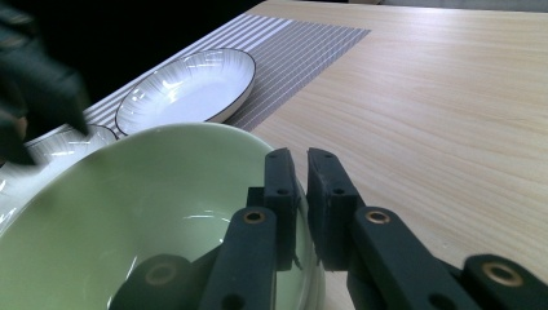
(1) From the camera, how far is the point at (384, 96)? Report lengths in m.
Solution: 0.284m.
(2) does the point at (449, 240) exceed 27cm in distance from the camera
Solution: No.
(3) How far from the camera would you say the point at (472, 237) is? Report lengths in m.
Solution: 0.172m.
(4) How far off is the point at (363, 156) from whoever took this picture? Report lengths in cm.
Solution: 23.8cm.
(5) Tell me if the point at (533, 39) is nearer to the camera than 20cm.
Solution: No.
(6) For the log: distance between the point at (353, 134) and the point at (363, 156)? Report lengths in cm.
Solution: 2.9cm.
